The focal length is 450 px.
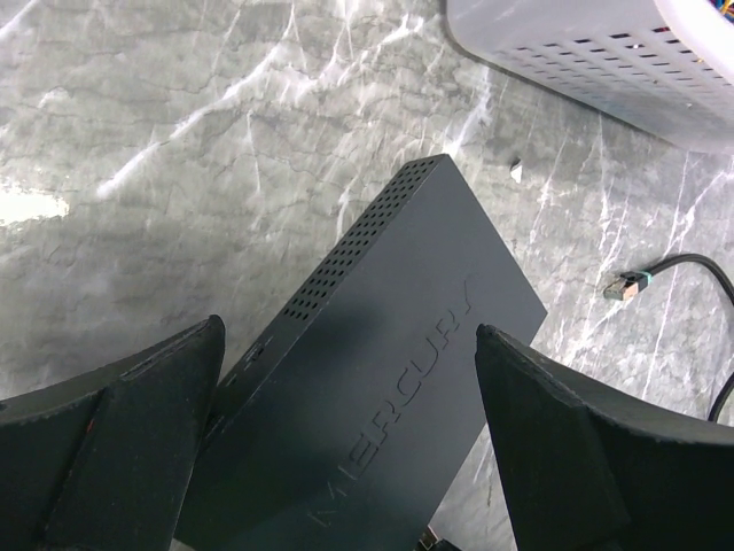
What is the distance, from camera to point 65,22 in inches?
4.95

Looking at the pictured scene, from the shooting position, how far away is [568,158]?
0.879ft

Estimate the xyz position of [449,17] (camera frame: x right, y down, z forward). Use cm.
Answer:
(3.7, -11.4, 19.5)

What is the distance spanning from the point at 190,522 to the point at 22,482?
2.99 inches

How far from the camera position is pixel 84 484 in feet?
0.254

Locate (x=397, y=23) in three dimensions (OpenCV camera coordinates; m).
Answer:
(0.014, -0.109, 0.191)

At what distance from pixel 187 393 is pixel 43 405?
0.045m

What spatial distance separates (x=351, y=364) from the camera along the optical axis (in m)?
0.156

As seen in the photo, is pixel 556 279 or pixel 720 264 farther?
pixel 720 264

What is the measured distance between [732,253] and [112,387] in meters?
0.538

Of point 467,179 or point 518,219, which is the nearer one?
point 467,179

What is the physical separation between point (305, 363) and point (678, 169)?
1.183ft

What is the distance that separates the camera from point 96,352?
0.134 meters

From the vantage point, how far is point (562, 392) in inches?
3.49

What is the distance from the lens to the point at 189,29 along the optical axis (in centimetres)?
14.4

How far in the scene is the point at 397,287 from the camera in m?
0.167

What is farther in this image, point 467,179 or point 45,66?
point 467,179

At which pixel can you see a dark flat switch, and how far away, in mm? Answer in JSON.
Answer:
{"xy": [413, 276], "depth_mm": 171}
